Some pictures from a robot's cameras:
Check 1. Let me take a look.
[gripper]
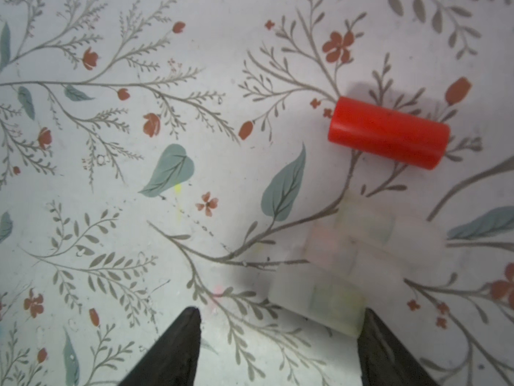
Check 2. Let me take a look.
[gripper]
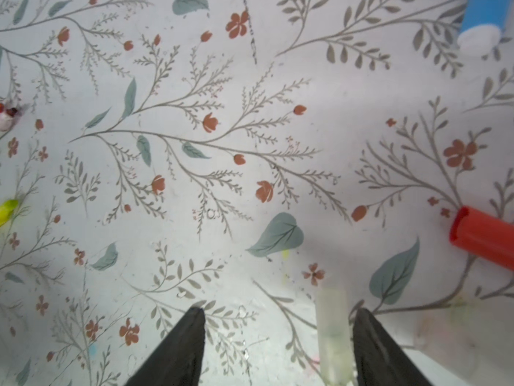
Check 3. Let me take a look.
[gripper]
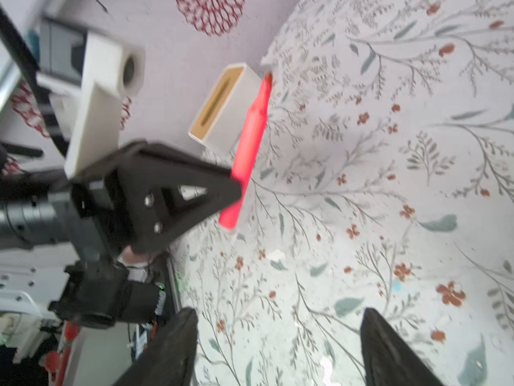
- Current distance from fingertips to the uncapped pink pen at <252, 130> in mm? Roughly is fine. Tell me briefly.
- 115 mm in a straight line.
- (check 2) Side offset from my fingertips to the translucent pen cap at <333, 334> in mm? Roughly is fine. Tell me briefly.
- 28 mm right, approximately.
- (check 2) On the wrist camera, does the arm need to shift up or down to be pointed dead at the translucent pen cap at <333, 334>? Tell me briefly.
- Down, in the image.
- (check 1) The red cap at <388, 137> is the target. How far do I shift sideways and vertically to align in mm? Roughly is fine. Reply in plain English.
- Needs 39 mm right and 62 mm up to point at the red cap at <388, 137>.
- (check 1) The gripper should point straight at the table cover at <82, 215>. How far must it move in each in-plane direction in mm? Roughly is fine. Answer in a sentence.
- Shift it 110 mm left and 9 mm up.
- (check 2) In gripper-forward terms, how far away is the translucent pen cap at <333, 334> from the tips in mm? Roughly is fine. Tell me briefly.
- Close to 15 mm.
